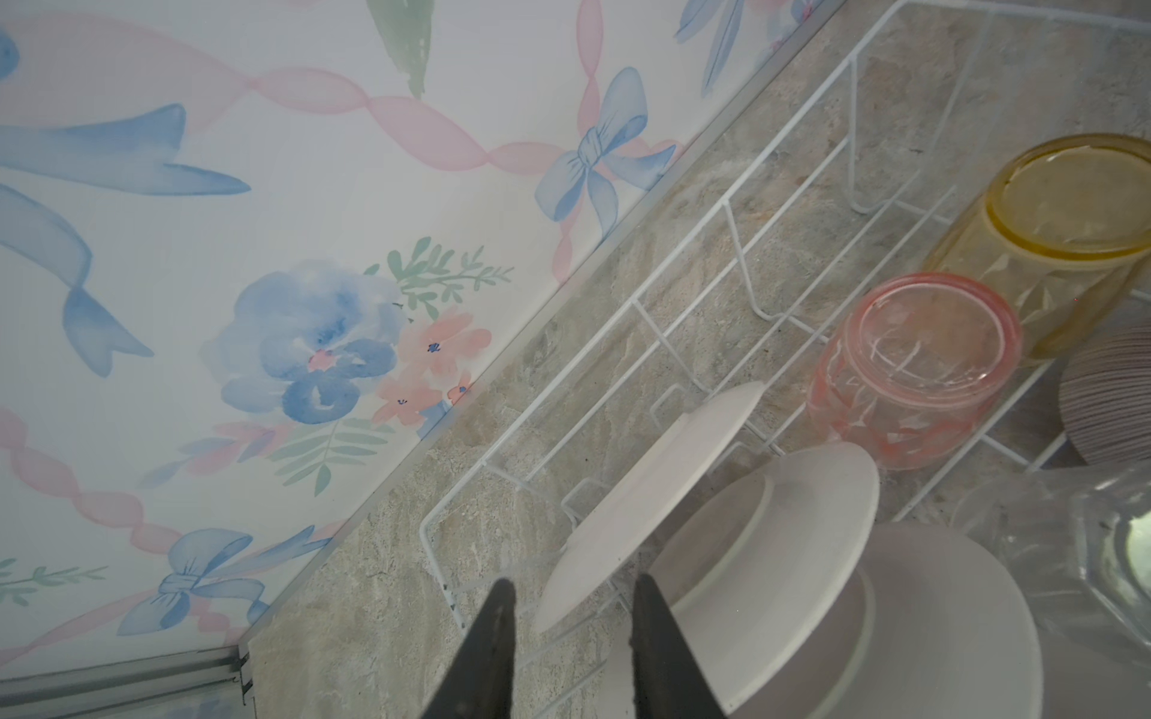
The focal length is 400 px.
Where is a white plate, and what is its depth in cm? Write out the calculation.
Pixel: (749, 618)
Endpoints: (737, 545), (832, 604)
Apparent size = √((832 - 737)² + (604 - 545)²) = 112 px
Physical size ≈ 4.1 cm
Depth = focal length · physical size / apparent size = 400 · 4.1 / 112 = 14.6 cm
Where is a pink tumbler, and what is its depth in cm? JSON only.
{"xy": [921, 358], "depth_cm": 18.7}
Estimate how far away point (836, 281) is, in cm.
31.9
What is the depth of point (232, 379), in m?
0.32
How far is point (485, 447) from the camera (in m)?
0.41
